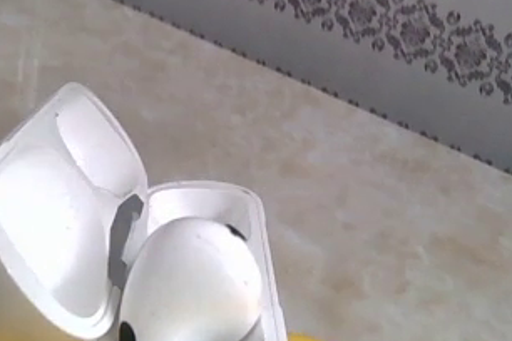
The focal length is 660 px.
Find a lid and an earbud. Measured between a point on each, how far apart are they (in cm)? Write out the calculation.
Lid: at (32, 233), depth: about 6.8 cm
Earbud: at (191, 291), depth: about 6.7 cm
Offset across the image: about 1.7 cm
Depth offset = 6.8 - 6.7 = 0.1 cm
Total distance = sqrt(offset across the image^2 + depth offset^2) = sqrt(1.7^2 + 0.1^2) = 1.7 cm
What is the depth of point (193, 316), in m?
0.067
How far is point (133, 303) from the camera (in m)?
0.069
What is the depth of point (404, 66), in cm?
70.9
